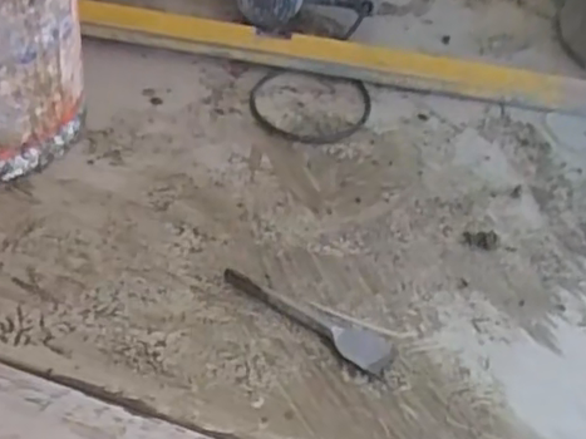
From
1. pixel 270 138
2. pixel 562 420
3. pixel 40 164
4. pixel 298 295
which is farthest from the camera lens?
pixel 270 138

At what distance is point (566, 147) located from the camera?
0.869 metres

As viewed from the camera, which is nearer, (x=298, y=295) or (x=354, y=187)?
(x=298, y=295)

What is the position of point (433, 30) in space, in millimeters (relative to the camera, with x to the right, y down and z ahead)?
(194, -261, 1021)

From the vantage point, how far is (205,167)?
2.603ft

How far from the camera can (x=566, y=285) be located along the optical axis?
72.0 cm

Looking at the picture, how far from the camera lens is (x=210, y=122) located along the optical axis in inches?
33.14

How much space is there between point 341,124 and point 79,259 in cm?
34.4

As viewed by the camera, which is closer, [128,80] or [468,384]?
[468,384]

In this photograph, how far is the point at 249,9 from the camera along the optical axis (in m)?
0.943

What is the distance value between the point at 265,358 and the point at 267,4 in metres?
0.485

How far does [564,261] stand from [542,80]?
286 mm

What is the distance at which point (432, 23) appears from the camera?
40.53 inches

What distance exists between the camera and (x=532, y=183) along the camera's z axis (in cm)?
82.0

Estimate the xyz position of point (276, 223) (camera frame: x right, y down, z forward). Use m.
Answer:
(-0.017, 0.004, 0.744)

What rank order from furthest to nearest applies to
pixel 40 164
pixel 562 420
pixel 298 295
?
pixel 40 164, pixel 298 295, pixel 562 420

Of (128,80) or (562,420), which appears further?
(128,80)

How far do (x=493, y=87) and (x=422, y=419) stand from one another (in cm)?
46.9

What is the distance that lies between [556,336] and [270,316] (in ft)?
0.863

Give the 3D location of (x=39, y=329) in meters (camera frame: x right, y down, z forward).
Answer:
(-0.218, 0.094, 0.631)

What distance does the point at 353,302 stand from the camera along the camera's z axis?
68.4 centimetres

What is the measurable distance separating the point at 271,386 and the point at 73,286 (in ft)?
0.671

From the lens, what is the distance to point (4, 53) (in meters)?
0.644
